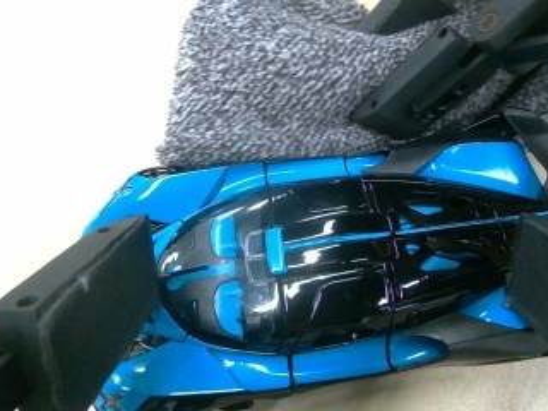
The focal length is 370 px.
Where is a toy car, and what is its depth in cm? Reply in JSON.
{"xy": [333, 257], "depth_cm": 8.9}
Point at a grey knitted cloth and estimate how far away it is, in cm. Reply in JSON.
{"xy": [279, 69], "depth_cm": 11.0}
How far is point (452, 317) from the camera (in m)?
0.09
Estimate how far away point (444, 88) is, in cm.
10.7
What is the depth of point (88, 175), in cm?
13.6
